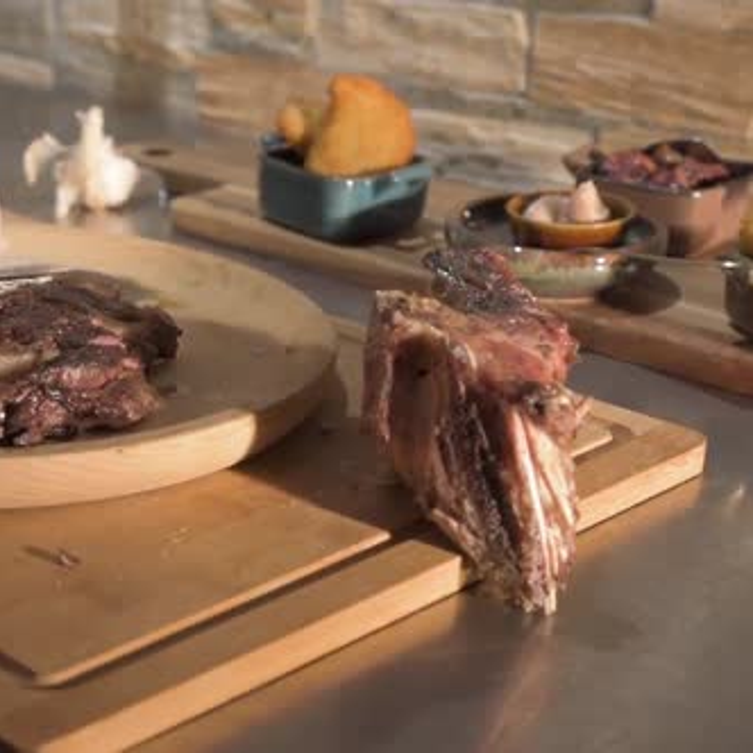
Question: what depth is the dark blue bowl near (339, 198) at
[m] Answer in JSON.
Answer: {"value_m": 1.499}

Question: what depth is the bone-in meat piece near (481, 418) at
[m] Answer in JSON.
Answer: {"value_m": 1.076}

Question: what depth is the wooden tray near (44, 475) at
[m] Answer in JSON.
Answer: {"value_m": 1.106}

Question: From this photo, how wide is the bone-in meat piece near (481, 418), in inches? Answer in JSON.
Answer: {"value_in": 3.3}

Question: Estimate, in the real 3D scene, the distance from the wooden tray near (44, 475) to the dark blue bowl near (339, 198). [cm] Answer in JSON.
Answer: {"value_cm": 45.2}

